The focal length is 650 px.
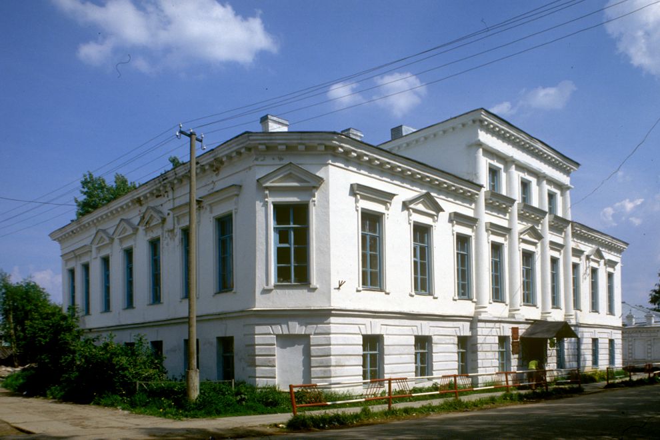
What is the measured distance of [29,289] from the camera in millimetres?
36125

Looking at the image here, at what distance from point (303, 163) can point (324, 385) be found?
6945mm

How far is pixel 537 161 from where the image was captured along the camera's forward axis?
105 ft

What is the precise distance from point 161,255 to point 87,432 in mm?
11662

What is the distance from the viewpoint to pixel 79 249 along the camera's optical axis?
109 feet

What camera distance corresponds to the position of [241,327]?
20.3 meters

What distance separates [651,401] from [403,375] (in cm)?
769

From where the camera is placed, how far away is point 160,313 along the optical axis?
2523 centimetres

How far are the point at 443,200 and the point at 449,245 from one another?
69.1 inches

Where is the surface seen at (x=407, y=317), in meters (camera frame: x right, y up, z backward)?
(2.69, -3.39, -22.70)

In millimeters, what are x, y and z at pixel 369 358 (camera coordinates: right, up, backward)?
(1290, -4500, -21297)

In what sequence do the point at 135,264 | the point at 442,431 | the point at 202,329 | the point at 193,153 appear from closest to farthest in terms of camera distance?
the point at 442,431 < the point at 193,153 < the point at 202,329 < the point at 135,264

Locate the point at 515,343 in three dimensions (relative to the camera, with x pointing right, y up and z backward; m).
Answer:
(7.85, -5.23, -27.67)

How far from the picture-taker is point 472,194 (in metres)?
26.6

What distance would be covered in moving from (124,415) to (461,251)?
1456cm

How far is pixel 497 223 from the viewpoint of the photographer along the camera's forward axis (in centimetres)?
2834

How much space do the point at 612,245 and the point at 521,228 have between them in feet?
46.7

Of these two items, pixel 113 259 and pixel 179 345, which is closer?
pixel 179 345

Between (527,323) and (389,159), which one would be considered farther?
(527,323)

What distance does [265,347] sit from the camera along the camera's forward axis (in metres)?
19.6

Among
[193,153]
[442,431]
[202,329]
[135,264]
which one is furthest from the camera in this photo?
[135,264]

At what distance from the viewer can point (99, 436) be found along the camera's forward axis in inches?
536

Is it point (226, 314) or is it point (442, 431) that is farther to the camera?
point (226, 314)
